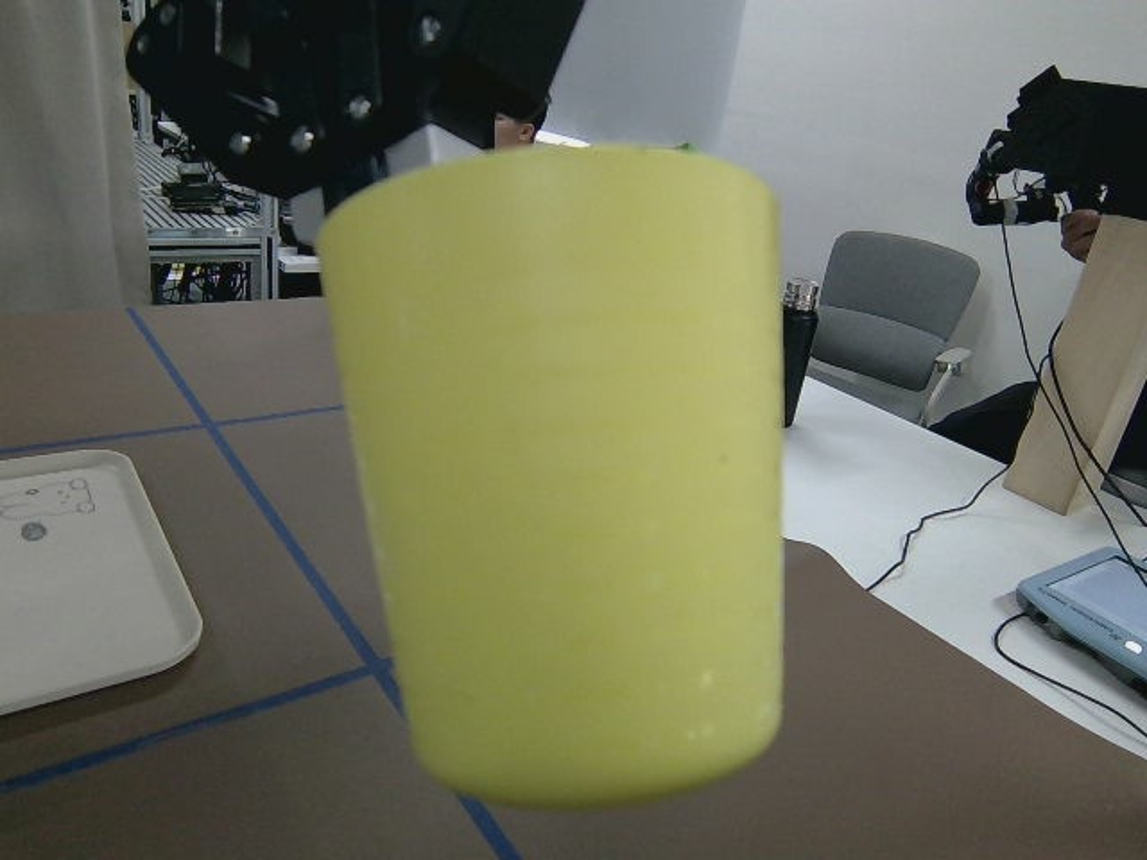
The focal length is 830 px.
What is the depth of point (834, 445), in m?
1.27
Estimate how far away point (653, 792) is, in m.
0.13
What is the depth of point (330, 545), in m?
0.67
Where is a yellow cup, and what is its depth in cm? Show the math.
Location: (556, 323)
Edge pixels: (544, 151), (571, 804)
Apparent span = √((571 − 544)² + (804 − 151)²) = 654 px
True span ≈ 9.7 cm
Depth = focal length × true span ÷ apparent span = 830 × 9.7 ÷ 654 = 12.3 cm
